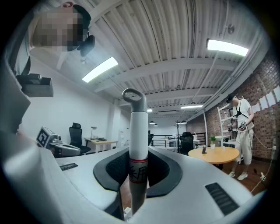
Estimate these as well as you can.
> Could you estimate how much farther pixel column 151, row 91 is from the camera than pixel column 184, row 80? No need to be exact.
Approximately 1.1 m.
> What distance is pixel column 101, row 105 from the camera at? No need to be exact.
Approximately 3.7 m.
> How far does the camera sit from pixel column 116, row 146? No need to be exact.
Approximately 3.1 m.
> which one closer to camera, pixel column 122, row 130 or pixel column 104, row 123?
Pixel column 104, row 123.
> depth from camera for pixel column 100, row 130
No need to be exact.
Approximately 3.5 m.
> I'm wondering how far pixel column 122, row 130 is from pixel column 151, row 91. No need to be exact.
Approximately 3.9 m.
